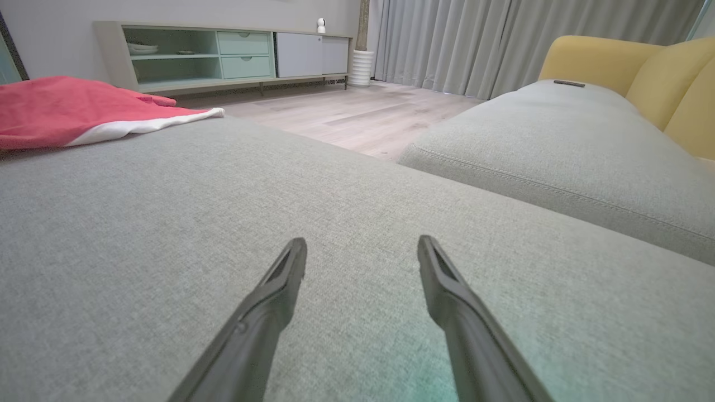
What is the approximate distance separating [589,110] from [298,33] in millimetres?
2230

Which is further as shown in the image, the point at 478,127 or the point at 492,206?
the point at 478,127

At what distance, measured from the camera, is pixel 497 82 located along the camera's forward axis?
3.110 meters

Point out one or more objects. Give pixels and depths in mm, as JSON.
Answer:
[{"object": "low cabinet", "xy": [223, 52], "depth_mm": 1864}, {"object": "yellow backrest", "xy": [614, 62], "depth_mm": 1858}, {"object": "garment", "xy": [67, 108], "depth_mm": 304}]

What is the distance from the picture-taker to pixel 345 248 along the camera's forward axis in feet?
0.515

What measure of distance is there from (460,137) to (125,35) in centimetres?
211.0

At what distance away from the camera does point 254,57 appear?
204.3 cm

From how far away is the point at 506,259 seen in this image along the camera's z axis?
16.1cm

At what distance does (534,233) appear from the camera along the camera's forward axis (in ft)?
0.639

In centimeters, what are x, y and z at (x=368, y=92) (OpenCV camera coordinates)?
(11.5, -142.9, 298.1)

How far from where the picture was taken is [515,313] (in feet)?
0.418

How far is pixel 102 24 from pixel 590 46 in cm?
320.3

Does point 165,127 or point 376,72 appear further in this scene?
point 376,72

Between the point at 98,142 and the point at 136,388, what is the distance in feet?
1.038

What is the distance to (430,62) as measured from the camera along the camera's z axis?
3.435m

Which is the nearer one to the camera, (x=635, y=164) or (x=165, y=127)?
(x=165, y=127)

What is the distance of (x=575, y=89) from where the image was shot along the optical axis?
1.294 meters

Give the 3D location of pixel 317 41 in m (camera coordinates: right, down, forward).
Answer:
(-0.362, -1.623, 2.412)
